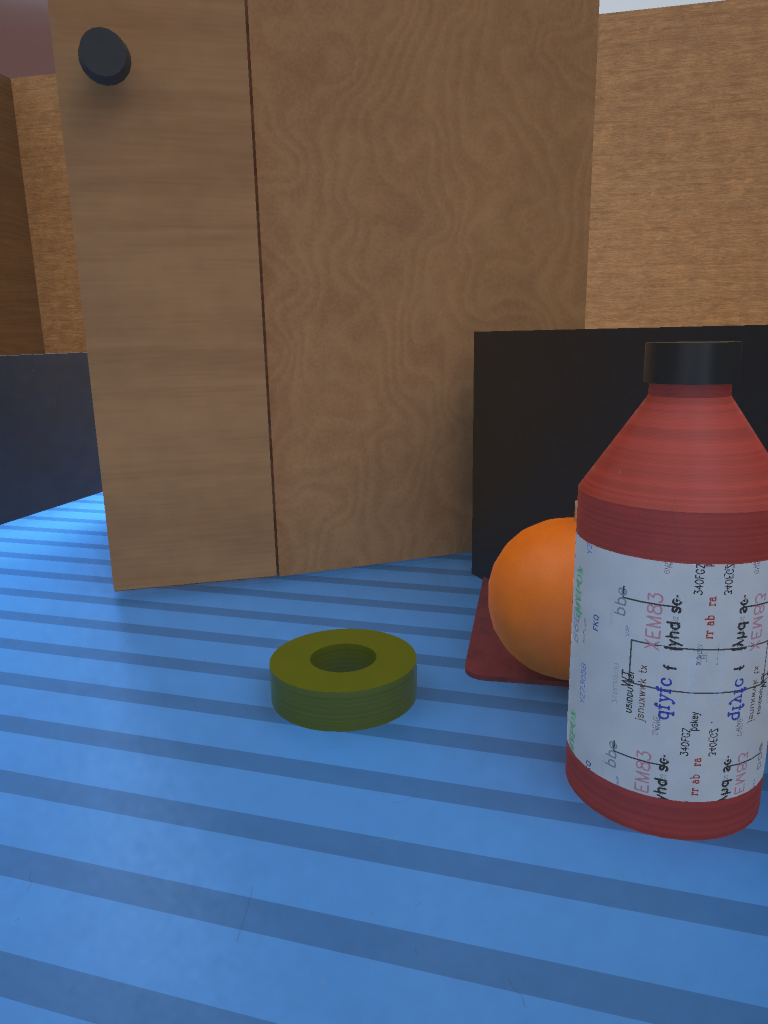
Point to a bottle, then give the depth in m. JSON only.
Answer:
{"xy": [673, 608], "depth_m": 0.230}

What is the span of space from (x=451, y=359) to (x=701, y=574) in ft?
1.098

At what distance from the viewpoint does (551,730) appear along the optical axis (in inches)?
12.48

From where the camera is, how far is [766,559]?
0.746 ft

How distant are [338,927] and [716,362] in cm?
20.7

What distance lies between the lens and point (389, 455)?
52.9 centimetres

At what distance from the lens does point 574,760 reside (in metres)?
0.273

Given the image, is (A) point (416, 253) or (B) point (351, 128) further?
(A) point (416, 253)

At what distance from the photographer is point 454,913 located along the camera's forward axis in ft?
0.715

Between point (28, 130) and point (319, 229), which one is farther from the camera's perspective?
point (28, 130)

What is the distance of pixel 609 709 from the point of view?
25.0 cm

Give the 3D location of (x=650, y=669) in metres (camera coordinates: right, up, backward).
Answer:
(0.087, -0.051, -0.237)

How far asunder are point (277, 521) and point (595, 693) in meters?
0.301

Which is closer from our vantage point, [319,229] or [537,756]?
[537,756]

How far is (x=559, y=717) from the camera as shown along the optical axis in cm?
32.8

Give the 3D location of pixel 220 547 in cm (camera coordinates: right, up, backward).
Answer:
(-11.2, -2.4, -49.9)

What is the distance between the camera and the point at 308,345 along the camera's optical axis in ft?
1.612

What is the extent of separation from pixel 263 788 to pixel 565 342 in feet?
0.915
